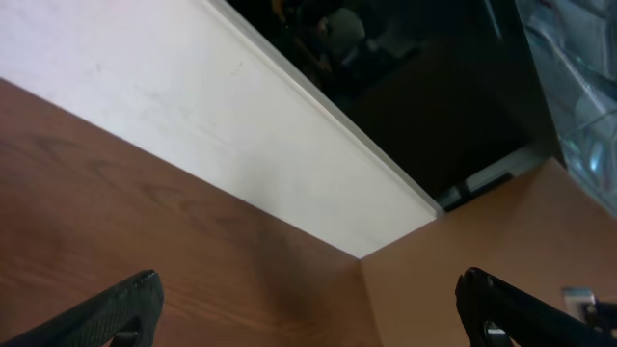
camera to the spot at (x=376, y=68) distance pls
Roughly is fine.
796 mm
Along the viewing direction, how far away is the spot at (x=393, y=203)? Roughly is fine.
1058 mm
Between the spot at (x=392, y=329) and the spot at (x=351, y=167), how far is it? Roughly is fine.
612 mm
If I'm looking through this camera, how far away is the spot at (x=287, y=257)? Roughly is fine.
930 mm
